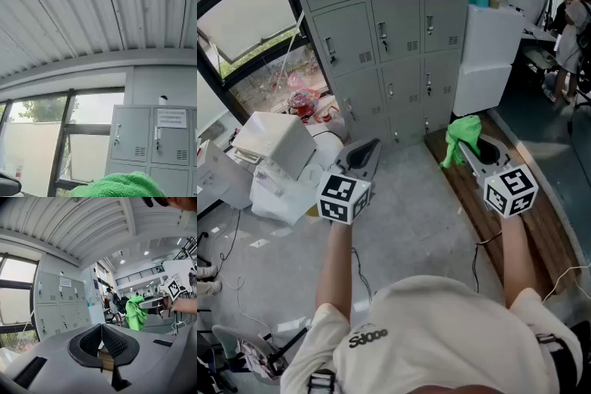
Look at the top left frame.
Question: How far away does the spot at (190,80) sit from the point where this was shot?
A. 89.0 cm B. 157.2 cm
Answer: B. 157.2 cm

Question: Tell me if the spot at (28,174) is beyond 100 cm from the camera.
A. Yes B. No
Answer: A. Yes

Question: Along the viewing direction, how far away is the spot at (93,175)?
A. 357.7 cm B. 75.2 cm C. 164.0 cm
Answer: C. 164.0 cm

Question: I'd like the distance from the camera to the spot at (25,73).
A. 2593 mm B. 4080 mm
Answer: A. 2593 mm

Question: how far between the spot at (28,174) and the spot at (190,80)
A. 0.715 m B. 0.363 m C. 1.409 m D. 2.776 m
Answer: D. 2.776 m

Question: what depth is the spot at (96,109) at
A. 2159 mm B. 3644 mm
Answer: A. 2159 mm

